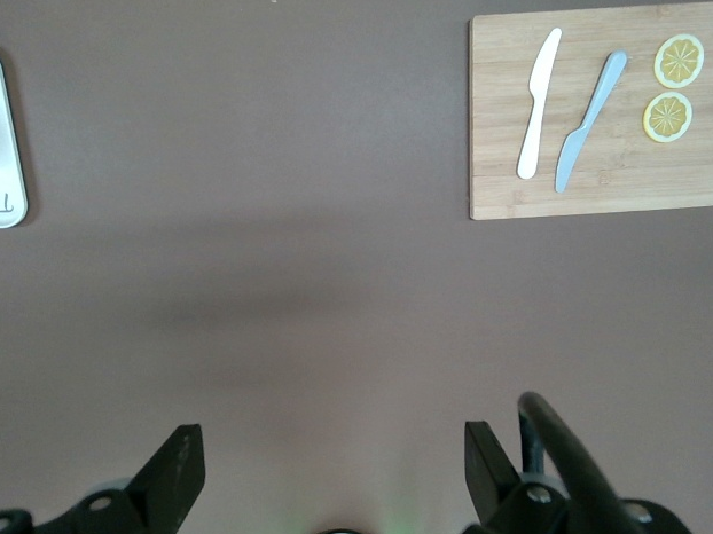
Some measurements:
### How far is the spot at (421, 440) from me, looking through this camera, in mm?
Somewhere near 647 millimeters.

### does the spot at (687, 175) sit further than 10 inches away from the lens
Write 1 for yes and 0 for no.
1

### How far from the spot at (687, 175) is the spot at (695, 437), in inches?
It's about 15.4 inches.

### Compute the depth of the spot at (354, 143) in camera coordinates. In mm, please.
The depth is 550 millimeters.

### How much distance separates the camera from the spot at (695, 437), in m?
0.648 meters or so.

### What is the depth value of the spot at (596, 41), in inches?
I'd say 20.1 inches.

